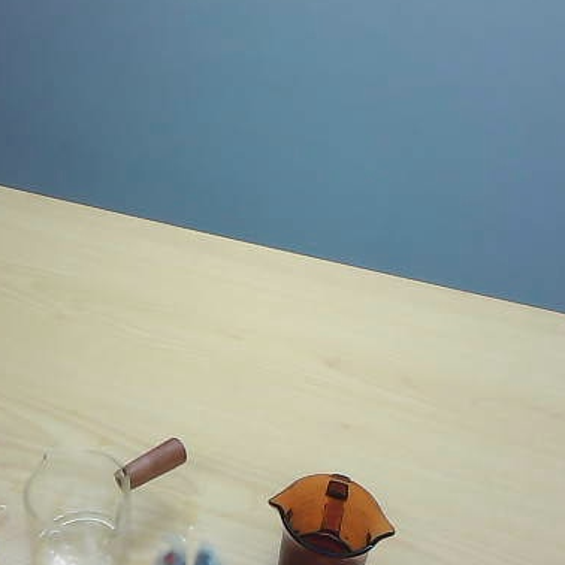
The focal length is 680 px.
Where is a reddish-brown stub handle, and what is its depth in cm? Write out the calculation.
Location: (160, 459)
Endpoints: (128, 476), (185, 446)
Size in pixels = sqrt((185 - 128)^2 + (476 - 446)^2) = 64 px
Physical size: about 4.1 cm
Distance = focal length * physical size / size in pixels = 680 * 4.1 / 64 = 43.6 cm
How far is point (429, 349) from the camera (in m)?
0.65
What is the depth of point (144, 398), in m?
0.55
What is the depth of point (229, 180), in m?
0.78
